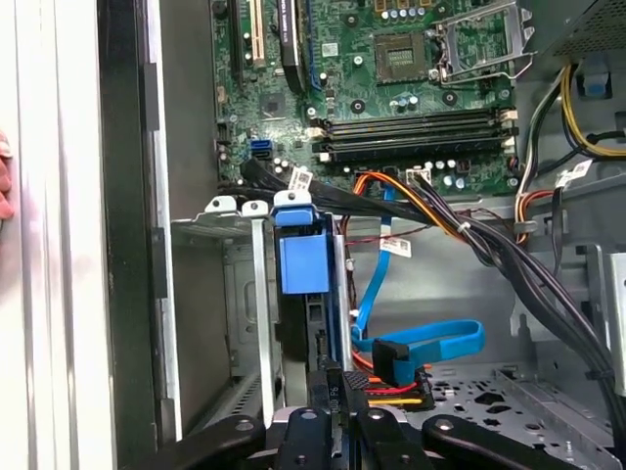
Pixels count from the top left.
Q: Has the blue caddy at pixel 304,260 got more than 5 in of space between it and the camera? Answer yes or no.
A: yes
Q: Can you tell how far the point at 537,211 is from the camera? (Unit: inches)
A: approx. 11.0 in
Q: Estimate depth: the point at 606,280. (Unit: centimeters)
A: approx. 16.9 cm
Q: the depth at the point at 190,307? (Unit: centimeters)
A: approx. 25.2 cm
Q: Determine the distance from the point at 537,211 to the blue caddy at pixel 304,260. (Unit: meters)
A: approx. 0.198 m
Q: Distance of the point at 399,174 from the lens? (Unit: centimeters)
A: approx. 30.8 cm
